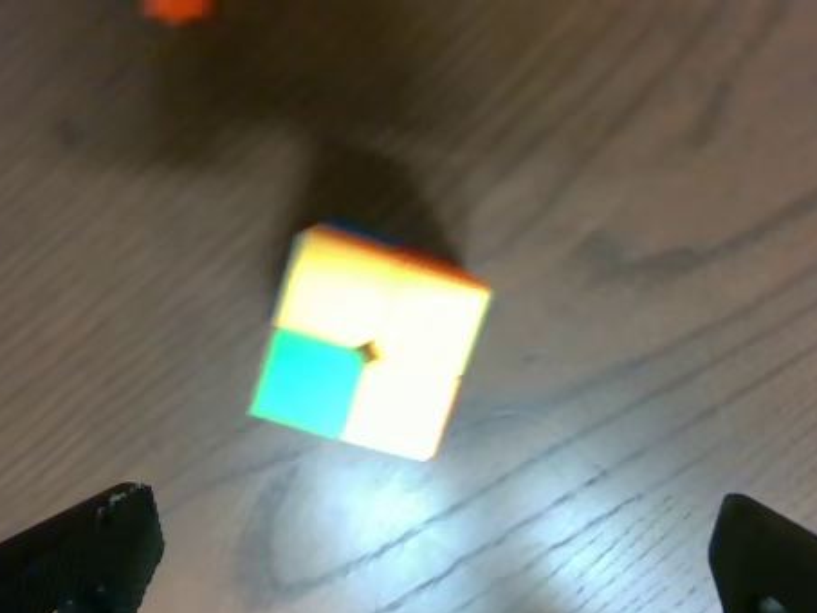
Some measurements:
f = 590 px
Q1. Is the gripper currently to the right of the multicoloured plastic cube at (x=379, y=316), so that it must move left? Answer yes or no.
A1. Yes

Q2. From the tips of the fingers, how far forward along the approach axis is the multicoloured plastic cube at (x=379, y=316)? Round it.
A2. 6 cm

